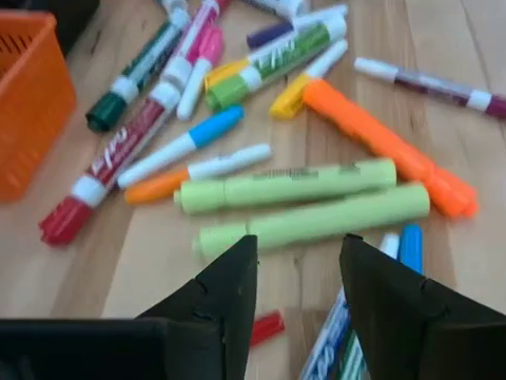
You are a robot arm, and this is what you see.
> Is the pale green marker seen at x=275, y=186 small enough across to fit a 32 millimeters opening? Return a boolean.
True
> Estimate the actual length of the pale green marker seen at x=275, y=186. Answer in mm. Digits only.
121
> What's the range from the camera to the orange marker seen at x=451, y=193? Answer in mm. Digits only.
175
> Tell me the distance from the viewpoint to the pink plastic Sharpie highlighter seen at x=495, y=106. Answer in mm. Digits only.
210
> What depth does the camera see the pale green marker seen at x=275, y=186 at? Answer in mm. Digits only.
182
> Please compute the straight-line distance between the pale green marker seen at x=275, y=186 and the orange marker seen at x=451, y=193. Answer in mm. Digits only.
91
